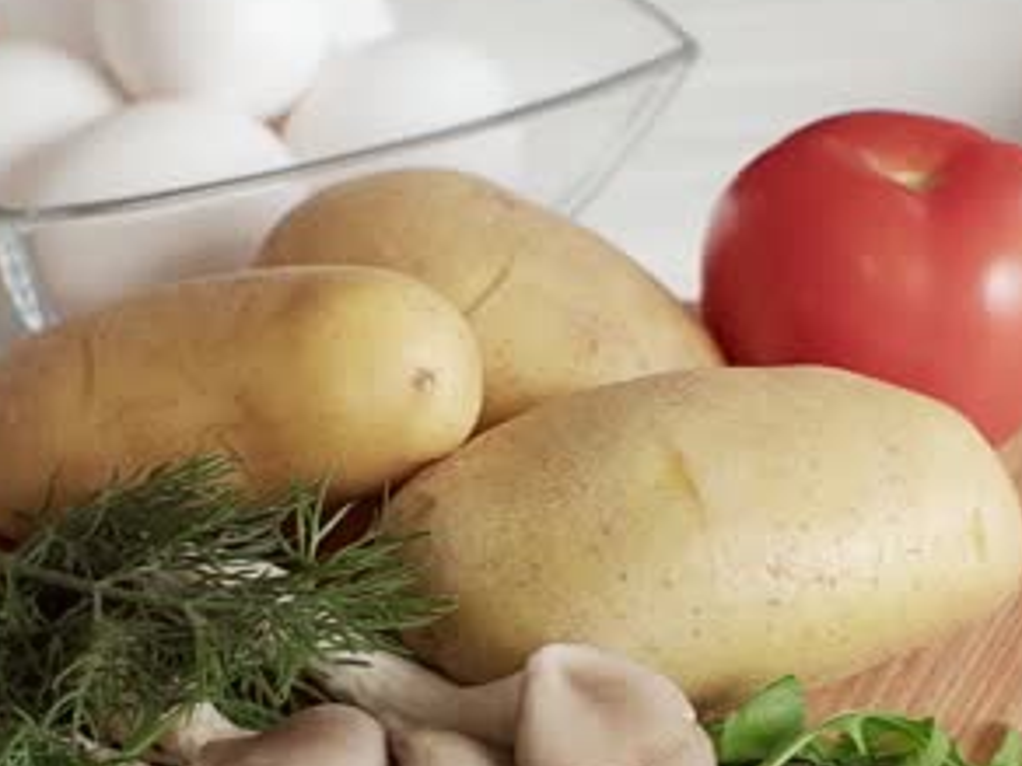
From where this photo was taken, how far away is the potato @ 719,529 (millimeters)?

659 millimeters

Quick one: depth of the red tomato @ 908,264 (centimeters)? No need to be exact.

72 centimeters

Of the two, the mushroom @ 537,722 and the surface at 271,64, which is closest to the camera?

the mushroom @ 537,722

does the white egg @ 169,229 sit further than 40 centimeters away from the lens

yes

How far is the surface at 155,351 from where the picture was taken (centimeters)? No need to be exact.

68 centimeters

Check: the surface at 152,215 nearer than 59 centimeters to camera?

no

